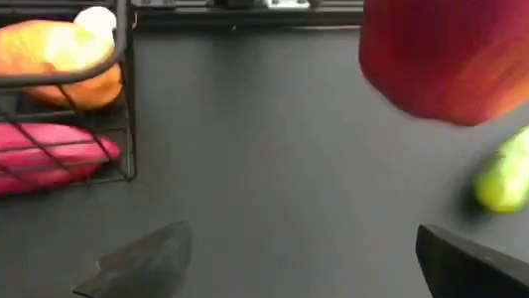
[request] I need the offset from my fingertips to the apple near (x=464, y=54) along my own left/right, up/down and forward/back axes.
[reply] Right: 40 mm; up: 57 mm; back: 4 mm.
